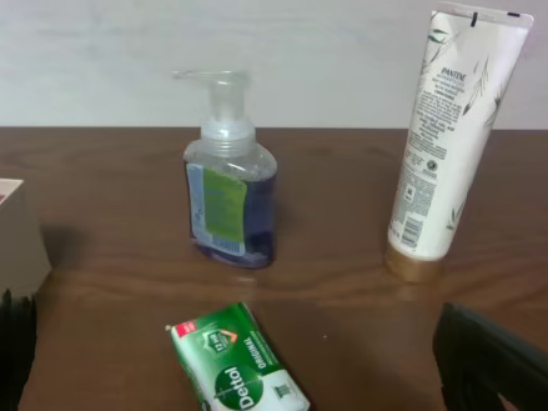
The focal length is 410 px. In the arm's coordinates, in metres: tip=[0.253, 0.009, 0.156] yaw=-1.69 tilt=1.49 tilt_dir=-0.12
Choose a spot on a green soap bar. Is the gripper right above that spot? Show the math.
Green soap bar: at (237, 361)
Spot straight below the gripper: below the image
Offset right in the image ~ -0.005 m
Offset up in the image ~ 0.093 m
Image right, in the arm's axes = (cos(yaw), sin(yaw)) = (cos(-1.69), sin(-1.69)) = (-0.119, -0.993)
Image up, in the arm's axes = (-sin(yaw), cos(yaw)) = (0.993, -0.119)
Move = offset right * image right + offset up * image up = -0.005 * (-0.119, -0.993) + 0.093 * (0.993, -0.119) = (0.093, -0.006) m
Target = tip + move = (0.253, 0.009) + (0.093, -0.006) = (0.346, 0.003) m
Distance to move = sqrt(0.093**2 + (-0.006)**2) = 0.093 m
Lined up (within 0.02 m)? 0.093 >= 0.02, so no
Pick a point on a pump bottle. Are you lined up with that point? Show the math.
Pump bottle: at (227, 186)
Spot straight below the gripper: below the image
Offset right in the image ~ -0.009 m
Offset up in the image ~ 0.202 m
Image right, in the arm's axes = (cos(yaw), sin(yaw)) = (cos(-1.69), sin(-1.69)) = (-0.119, -0.993)
Image up, in the arm's axes = (-sin(yaw), cos(yaw)) = (0.993, -0.119)
Move = offset right * image right + offset up * image up = -0.009 * (-0.119, -0.993) + 0.202 * (0.993, -0.119) = (0.202, -0.015) m
Target = tip + move = (0.253, 0.009) + (0.202, -0.015) = (0.455, -0.006) m
Distance to move = sqrt(0.202**2 + (-0.015)**2) = 0.203 m
Lined up (within 0.02 m)? 0.203 >= 0.02, so no
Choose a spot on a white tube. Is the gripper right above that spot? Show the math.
White tube: at (450, 136)
Spot straight below the gripper: below the image
Offset right in the image ~ 0.143 m
Offset up in the image ~ 0.185 m
Image right, in the arm's axes = (cos(yaw), sin(yaw)) = (cos(-1.69), sin(-1.69)) = (-0.119, -0.993)
Image up, in the arm's axes = (-sin(yaw), cos(yaw)) = (0.993, -0.119)
Move = offset right * image right + offset up * image up = 0.143 * (-0.119, -0.993) + 0.185 * (0.993, -0.119) = (0.167, -0.164) m
Target = tip + move = (0.253, 0.009) + (0.167, -0.164) = (0.420, -0.155) m
Distance to move = sqrt(0.167**2 + (-0.164)**2) = 0.234 m
Lined up (within 0.02 m)? 0.234 >= 0.02, so no
